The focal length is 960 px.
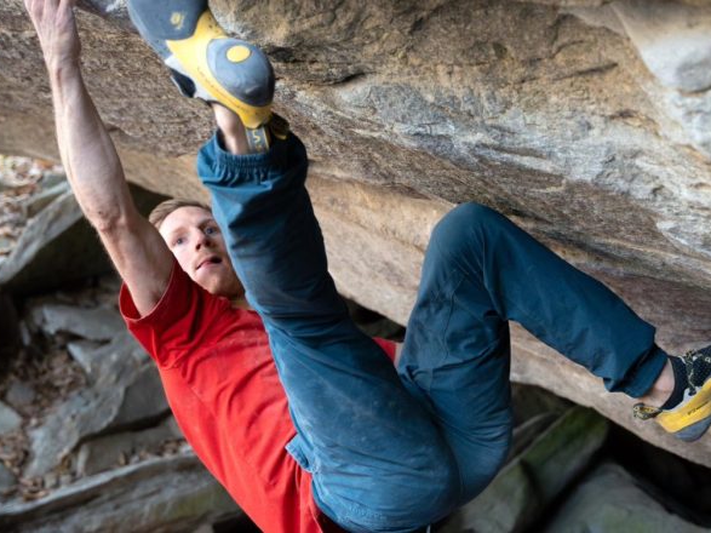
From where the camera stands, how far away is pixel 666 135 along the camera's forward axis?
75.1 inches

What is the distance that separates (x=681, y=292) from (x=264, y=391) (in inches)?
51.1

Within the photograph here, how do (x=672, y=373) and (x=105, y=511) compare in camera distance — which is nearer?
(x=672, y=373)

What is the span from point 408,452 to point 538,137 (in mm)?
893

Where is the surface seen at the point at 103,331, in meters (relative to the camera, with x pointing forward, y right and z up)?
(6.07, -1.58, -0.41)

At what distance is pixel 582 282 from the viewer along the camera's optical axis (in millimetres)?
2377

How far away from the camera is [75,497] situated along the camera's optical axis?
16.0 feet

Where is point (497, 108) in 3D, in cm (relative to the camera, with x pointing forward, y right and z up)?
(218, 32, 36)

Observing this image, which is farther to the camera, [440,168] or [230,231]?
[440,168]

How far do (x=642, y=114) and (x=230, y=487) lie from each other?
177 cm

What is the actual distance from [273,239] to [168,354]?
1008 mm

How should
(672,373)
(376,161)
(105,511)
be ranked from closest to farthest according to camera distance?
(672,373) → (376,161) → (105,511)

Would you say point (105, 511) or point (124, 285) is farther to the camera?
point (105, 511)

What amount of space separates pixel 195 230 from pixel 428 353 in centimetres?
96

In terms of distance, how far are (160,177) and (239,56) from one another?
11.2 ft

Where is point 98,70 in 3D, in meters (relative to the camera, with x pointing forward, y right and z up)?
(3.16, -0.84, 0.64)

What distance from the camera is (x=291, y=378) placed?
239cm

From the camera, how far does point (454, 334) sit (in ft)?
8.63

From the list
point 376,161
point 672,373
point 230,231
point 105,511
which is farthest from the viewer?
point 105,511

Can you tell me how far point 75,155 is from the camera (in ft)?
7.63

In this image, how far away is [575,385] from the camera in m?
4.24

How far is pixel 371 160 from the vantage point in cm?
293

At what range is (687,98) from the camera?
68.1 inches
